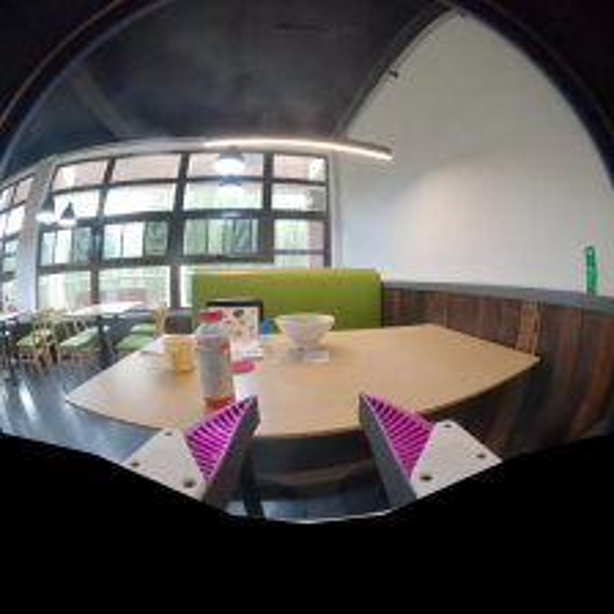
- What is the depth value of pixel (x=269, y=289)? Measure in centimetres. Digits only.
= 149
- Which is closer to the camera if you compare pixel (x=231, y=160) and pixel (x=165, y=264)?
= pixel (x=231, y=160)
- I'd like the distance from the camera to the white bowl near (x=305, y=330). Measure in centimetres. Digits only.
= 75
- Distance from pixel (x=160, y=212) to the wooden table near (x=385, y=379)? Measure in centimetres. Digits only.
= 325
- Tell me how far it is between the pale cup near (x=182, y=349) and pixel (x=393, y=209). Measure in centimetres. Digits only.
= 167
